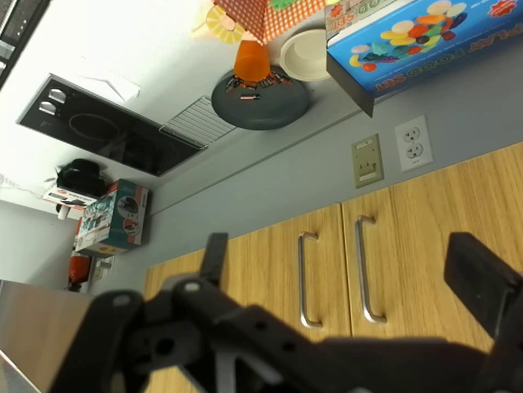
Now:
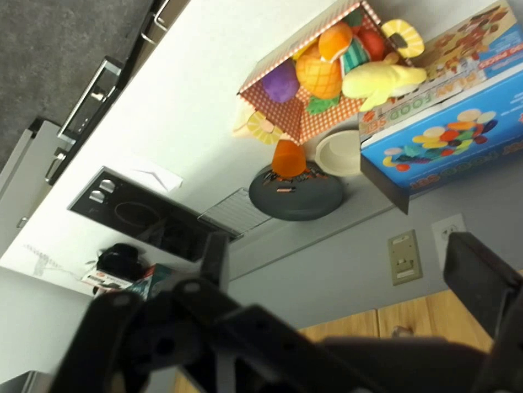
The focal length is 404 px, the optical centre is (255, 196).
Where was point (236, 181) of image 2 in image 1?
[198, 89]
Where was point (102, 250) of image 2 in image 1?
[60, 166]
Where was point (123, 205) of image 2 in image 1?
[78, 117]
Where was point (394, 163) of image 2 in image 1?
[361, 63]
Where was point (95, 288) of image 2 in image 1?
[58, 206]
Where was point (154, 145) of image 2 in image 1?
[105, 49]
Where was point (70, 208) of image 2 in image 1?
[19, 121]
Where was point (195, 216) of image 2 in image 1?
[156, 127]
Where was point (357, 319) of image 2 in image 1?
[322, 213]
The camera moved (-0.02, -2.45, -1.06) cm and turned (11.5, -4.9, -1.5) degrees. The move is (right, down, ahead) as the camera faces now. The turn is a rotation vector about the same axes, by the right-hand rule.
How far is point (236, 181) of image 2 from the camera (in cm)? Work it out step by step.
In image 1: (198, 89)
Lens distortion: small
Corrected for the turn = (198, 89) rotated by (-11.5, 4.9, 1.5) degrees = (236, 172)
Disparity in y = 172 - 181 = -9 px, too small to triangulate
Depth by eye ~ 113.7 cm
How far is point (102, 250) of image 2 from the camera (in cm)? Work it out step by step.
In image 1: (60, 166)
Lens distortion: small
Corrected for the turn = (60, 166) rotated by (-11.5, 4.9, 1.5) degrees = (100, 243)
Disparity in y = 243 - 250 = -7 px, too small to triangulate
Depth by eye ~ 155.2 cm
